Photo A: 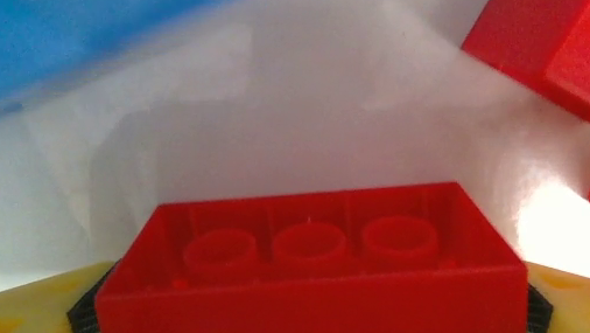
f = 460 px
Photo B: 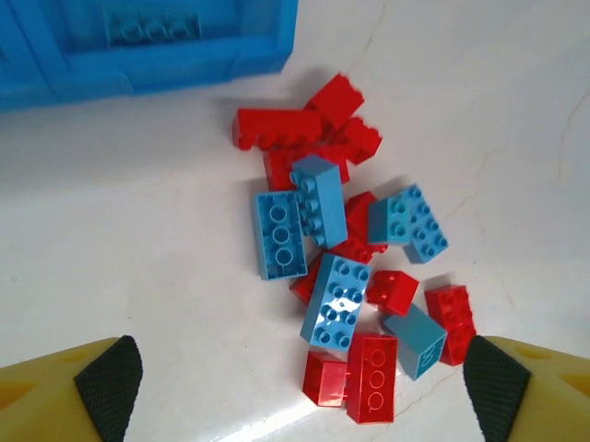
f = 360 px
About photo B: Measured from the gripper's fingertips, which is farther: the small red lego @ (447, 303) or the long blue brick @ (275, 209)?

The small red lego

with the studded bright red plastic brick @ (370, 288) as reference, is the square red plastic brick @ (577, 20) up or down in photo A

Up

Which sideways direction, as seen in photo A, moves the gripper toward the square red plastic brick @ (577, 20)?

Right

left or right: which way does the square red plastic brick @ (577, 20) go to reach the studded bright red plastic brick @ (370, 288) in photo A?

Left

